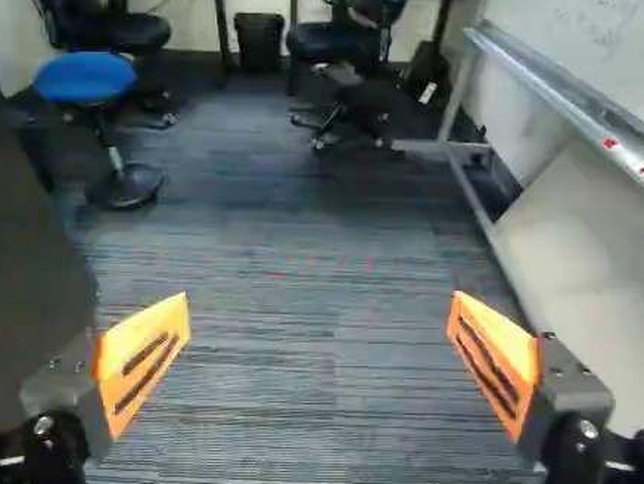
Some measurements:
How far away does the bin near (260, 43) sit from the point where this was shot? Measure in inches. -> About 101.9 inches from the camera.
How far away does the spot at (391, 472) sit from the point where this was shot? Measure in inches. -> About 36.3 inches from the camera.
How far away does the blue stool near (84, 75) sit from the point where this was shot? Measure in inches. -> About 46.4 inches from the camera.
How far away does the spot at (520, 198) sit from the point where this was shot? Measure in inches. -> About 55.5 inches from the camera.
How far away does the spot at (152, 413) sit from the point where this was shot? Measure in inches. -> About 37.6 inches from the camera.
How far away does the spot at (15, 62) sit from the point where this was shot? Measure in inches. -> About 81.2 inches from the camera.
